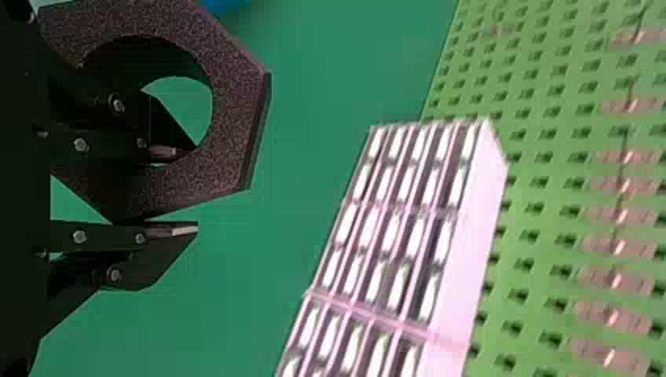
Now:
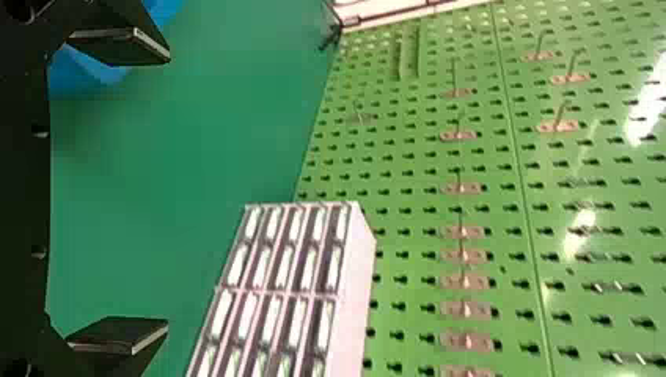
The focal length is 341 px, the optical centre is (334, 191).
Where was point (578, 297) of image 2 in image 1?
out of view
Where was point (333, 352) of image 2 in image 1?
[451, 265]
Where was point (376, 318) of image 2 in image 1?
[500, 244]
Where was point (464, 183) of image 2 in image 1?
[637, 99]
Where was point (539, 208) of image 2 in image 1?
out of view
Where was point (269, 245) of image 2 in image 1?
[392, 163]
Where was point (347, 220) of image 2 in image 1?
[476, 139]
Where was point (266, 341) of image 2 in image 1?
[385, 248]
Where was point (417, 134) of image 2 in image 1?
[574, 43]
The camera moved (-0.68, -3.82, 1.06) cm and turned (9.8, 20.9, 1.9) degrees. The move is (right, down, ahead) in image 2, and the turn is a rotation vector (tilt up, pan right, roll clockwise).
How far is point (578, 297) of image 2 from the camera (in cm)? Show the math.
Match in image 1: out of view, so can't triangulate
Depth by eye ≈ 51.8 cm
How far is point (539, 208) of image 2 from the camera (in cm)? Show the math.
Match in image 1: out of view, so can't triangulate
Depth by eye ≈ 62.8 cm
